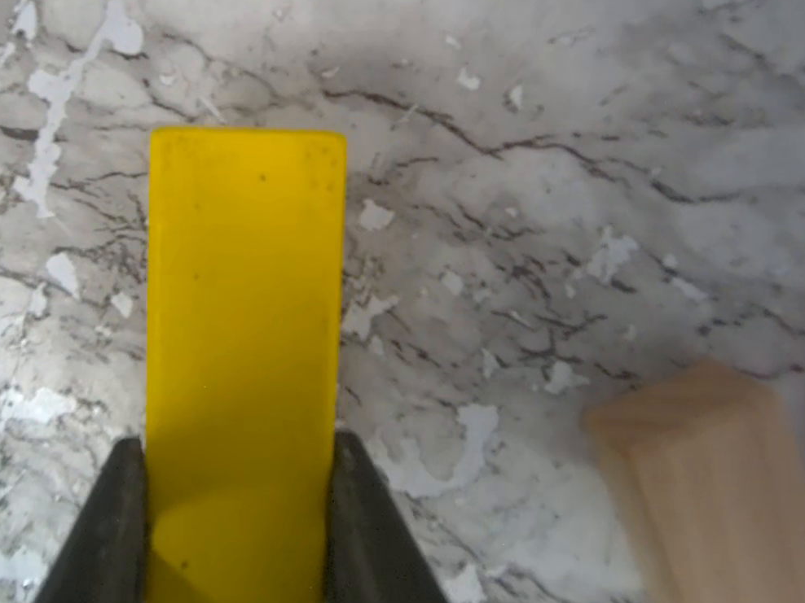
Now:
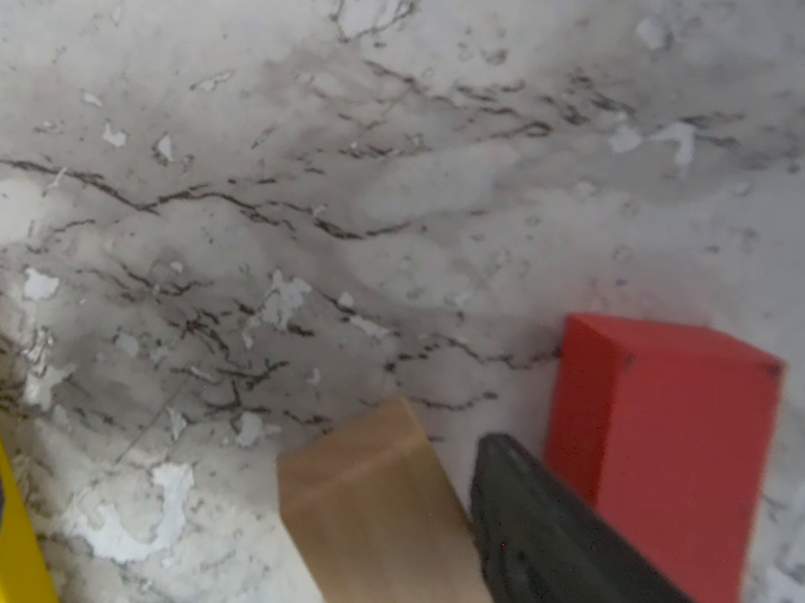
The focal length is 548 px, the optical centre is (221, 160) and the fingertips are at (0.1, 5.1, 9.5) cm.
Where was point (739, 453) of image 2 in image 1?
out of view
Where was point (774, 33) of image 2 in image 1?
out of view
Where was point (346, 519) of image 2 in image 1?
[692, 468]
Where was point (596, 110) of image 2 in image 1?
out of view
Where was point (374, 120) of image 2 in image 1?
[721, 90]
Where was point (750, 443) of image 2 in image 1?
out of view
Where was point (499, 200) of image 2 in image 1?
out of view
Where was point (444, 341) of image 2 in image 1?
[759, 310]
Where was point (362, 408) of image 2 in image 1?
[672, 368]
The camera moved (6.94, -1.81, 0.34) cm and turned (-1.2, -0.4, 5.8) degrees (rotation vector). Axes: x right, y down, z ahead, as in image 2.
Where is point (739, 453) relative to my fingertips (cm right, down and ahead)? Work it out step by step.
In image 1: out of view, so can't triangulate
Depth: about 9.4 cm
Right of the camera: about 9.0 cm
Down from the camera: about 4.7 cm
From the fingertips = (right, down, depth) - fingertips = (9.0, 4.7, 9.4) - (0.1, 5.1, 9.5) = (8.9, -0.4, -0.1) cm
Between the fingers? no
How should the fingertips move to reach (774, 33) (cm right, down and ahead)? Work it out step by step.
In image 1: out of view, so can't triangulate
Depth: about 10.1 cm
Right of the camera = (x - centre x) * depth / focal length = (774 - 221) * 10.1 / 548 = 10.2 cm
Down from the camera = (y - centre y) * depth / focal length = (33 - 160) * 10.1 / 548 = -2.3 cm
From the fingertips = (right, down, depth) - fingertips = (10.2, -2.3, 10.1) - (0.1, 5.1, 9.5) = (10.1, -7.4, 0.6) cm
Between the fingers? no
